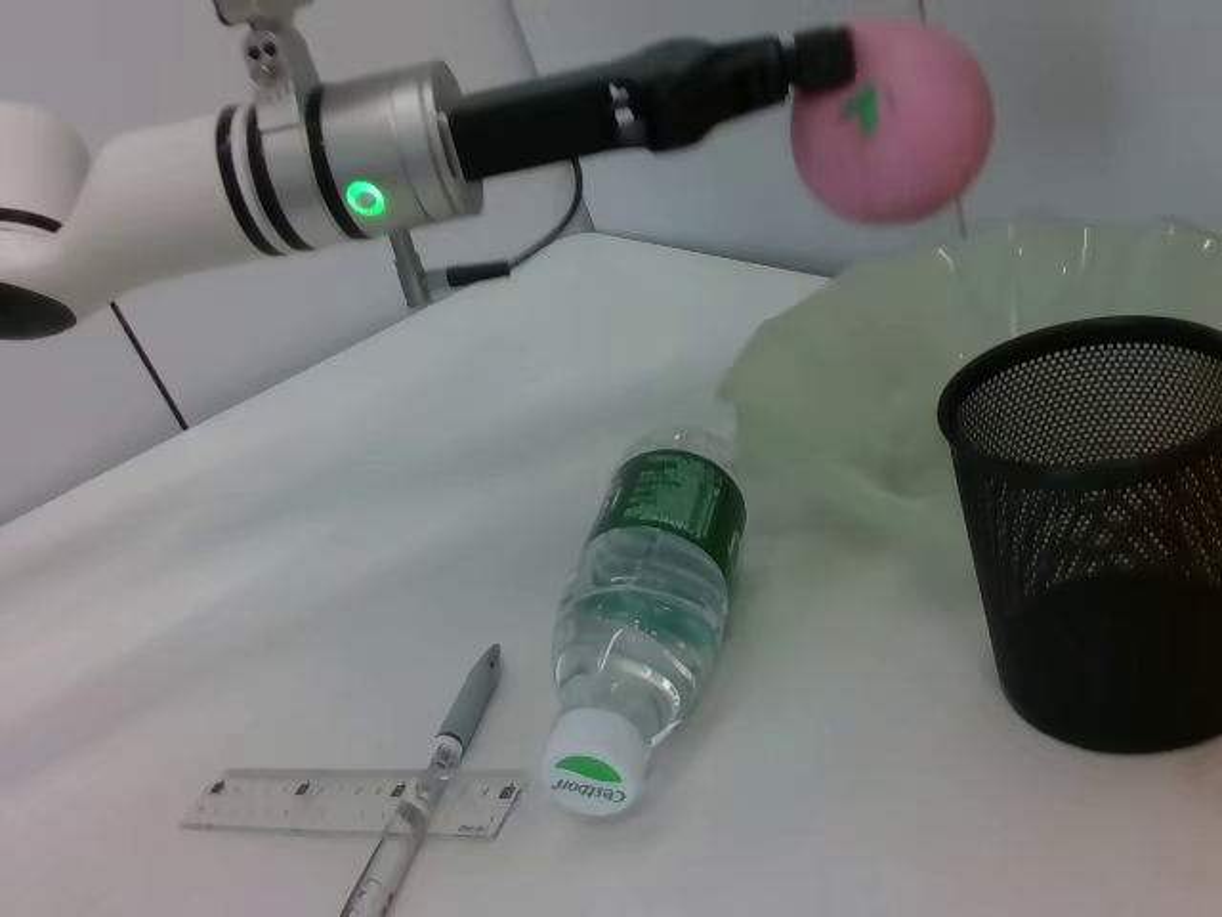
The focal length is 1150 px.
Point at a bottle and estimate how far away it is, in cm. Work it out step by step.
Location: (638, 635)
Opposite edges: (564, 600), (721, 642)
Span in the image = sqrt((721 - 564)^2 + (642 - 600)^2) = 163 px
True span ≈ 5.9 cm
Distance from the camera = focal length * true span / span in the image = 1150 * 5.9 / 163 = 41.6 cm
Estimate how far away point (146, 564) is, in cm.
67.8
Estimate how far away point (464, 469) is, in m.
0.65
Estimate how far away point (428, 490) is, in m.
0.64
